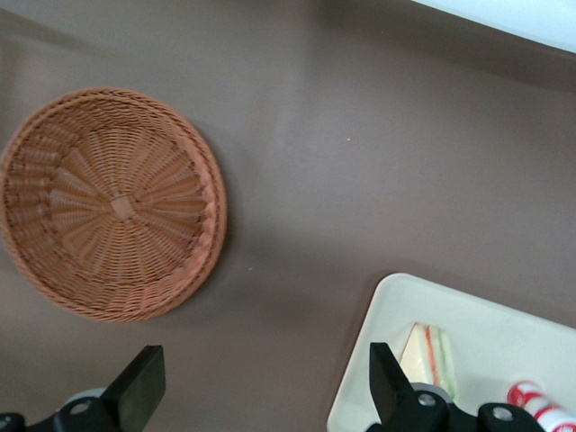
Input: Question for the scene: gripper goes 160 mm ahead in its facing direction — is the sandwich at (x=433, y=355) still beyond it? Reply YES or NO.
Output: YES
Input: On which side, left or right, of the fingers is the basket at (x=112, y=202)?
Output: Left.
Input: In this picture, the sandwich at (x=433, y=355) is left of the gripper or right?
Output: Right, judging by the image.
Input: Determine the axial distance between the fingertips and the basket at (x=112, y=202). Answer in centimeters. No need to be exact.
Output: Looks like 32 cm.
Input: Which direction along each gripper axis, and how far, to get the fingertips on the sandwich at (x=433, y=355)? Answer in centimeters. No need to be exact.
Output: Go 21 cm to the right, 19 cm down and 29 cm forward.
